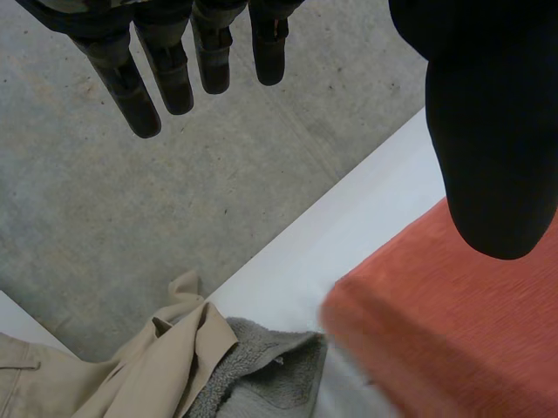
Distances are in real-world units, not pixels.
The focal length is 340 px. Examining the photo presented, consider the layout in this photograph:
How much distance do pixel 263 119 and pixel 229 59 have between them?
0.397 ft

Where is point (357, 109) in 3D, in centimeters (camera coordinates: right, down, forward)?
(15.5, -20.4, 67.8)

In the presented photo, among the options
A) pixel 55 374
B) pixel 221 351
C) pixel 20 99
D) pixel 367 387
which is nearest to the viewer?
pixel 367 387

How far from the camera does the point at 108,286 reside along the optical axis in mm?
599

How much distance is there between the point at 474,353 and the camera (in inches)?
7.62

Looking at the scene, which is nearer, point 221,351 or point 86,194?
point 221,351

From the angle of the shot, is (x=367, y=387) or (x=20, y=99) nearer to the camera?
(x=367, y=387)

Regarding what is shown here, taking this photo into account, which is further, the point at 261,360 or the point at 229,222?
the point at 229,222

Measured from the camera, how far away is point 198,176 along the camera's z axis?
618mm

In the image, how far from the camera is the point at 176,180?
0.610 metres

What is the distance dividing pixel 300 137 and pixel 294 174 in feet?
0.238

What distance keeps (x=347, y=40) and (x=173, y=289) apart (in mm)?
569

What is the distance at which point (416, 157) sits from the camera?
1.623 ft

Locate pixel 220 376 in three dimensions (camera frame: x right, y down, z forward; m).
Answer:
(-0.044, 0.122, 0.252)

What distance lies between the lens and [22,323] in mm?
535

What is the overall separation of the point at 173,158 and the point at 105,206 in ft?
0.472

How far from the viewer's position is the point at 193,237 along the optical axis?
0.626m

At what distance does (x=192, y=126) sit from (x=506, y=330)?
1.800 feet

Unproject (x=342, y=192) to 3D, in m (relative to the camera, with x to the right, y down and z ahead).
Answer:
(0.110, -0.035, 0.607)

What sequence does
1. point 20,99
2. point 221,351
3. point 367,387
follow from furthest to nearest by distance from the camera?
point 20,99 → point 221,351 → point 367,387

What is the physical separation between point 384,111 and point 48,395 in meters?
0.705

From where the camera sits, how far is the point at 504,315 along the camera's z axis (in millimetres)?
200

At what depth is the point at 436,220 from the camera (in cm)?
31.6
